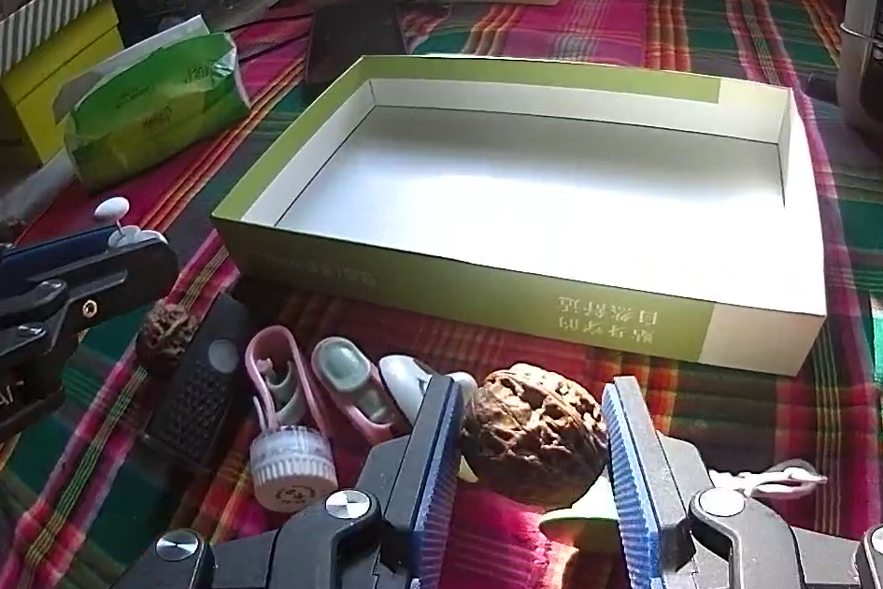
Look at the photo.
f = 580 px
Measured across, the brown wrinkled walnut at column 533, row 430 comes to 28 mm.
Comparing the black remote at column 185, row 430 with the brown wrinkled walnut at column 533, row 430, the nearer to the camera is the brown wrinkled walnut.
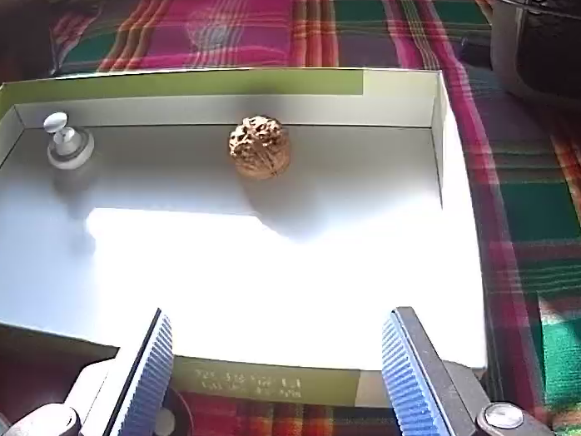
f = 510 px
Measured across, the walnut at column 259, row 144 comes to 27 mm.
